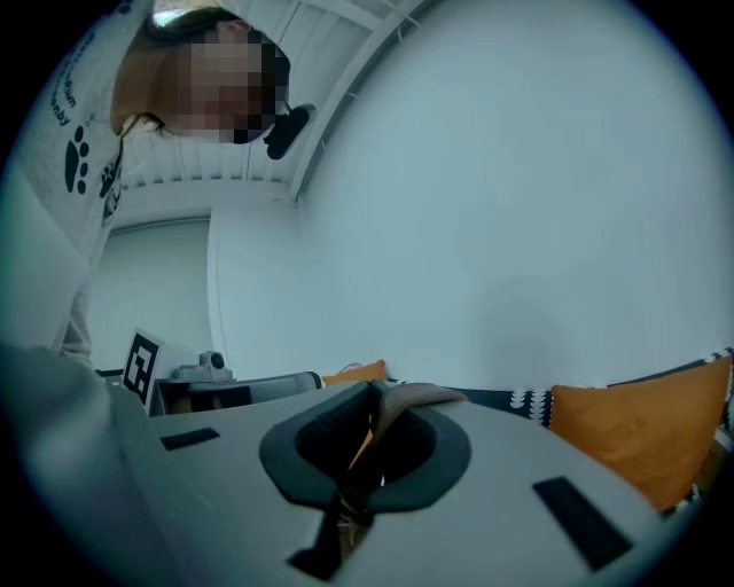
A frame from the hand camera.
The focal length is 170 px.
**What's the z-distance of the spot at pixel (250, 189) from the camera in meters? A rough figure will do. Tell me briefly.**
It's 1.78 metres away.

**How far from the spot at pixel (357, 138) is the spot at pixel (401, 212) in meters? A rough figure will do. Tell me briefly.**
They're about 0.92 metres apart.

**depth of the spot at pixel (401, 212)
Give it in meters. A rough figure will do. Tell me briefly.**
The spot at pixel (401, 212) sits about 0.88 metres away.

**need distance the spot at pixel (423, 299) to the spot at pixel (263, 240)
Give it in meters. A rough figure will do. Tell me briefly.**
Roughly 1.91 metres.

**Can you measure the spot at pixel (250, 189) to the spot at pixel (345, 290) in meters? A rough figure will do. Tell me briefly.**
Roughly 1.93 metres.

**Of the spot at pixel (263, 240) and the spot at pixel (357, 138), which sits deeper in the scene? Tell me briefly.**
The spot at pixel (263, 240), it's more distant.

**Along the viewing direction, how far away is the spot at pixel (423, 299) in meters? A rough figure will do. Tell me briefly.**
Somewhere near 0.82 metres.

